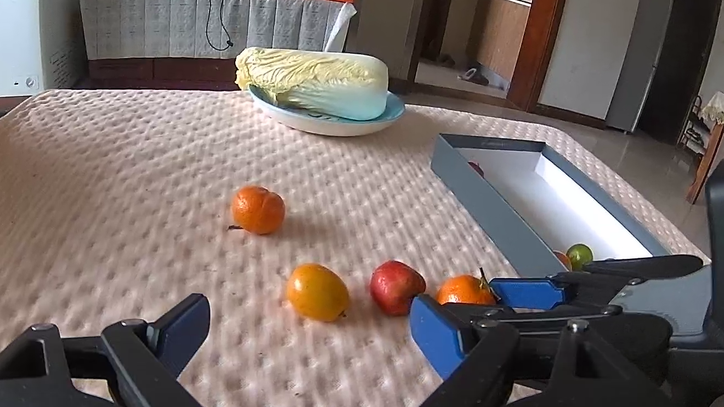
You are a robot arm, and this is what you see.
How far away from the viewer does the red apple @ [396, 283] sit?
Approximately 25.0 centimetres.
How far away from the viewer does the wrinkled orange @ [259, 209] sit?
Approximately 29.9 centimetres.
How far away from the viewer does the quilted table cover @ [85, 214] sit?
Approximately 29.9 centimetres.
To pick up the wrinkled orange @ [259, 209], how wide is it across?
Around 4.1 centimetres, I'd say.
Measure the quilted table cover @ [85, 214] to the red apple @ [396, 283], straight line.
Roughly 24.6 centimetres.
